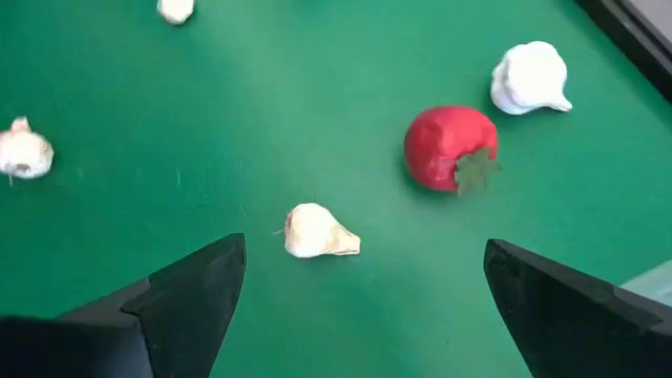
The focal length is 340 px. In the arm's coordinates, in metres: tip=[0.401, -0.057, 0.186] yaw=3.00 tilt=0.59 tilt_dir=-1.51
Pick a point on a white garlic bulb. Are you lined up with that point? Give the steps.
White garlic bulb: pixel (316, 235)
Going straight down, the gripper lands at: (378, 259)
Error right in the picture: about -0.045 m
Error up in the picture: about 0.017 m
Picture right, in the arm's axes = (cos(yaw), sin(yaw)) = (cos(3.00), sin(3.00)) = (-0.990, 0.141)
Picture up, in the arm's axes = (-sin(yaw), cos(yaw)) = (-0.141, -0.990)
Move = error right * picture right + error up * picture up = -0.045 * (-0.990, 0.141) + 0.017 * (-0.141, -0.990) = (0.042, -0.023) m
Goal = tip + move = (0.401, -0.057) + (0.042, -0.023) = (0.443, -0.080) m
Length of the move = sqrt(0.042^2 + (-0.023)^2) = 0.048 m
Lined up (within 0.02 m)? 0.048 >= 0.02, so no
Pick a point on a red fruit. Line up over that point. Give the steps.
Red fruit: pixel (452, 134)
Going straight down, the gripper lands at: (378, 259)
Error right in the picture: about 0.054 m
Error up in the picture: about 0.086 m
Picture right, in the arm's axes = (cos(yaw), sin(yaw)) = (cos(3.00), sin(3.00)) = (-0.990, 0.141)
Picture up, in the arm's axes = (-sin(yaw), cos(yaw)) = (-0.141, -0.990)
Move = error right * picture right + error up * picture up = 0.054 * (-0.990, 0.141) + 0.086 * (-0.141, -0.990) = (-0.066, -0.078) m
Goal = tip + move = (0.401, -0.057) + (-0.066, -0.078) = (0.335, -0.135) m
Length of the move = sqrt((-0.066)^2 + (-0.078)^2) = 0.102 m
Lined up to begin with (within 0.02 m)? 0.102 >= 0.02, so no
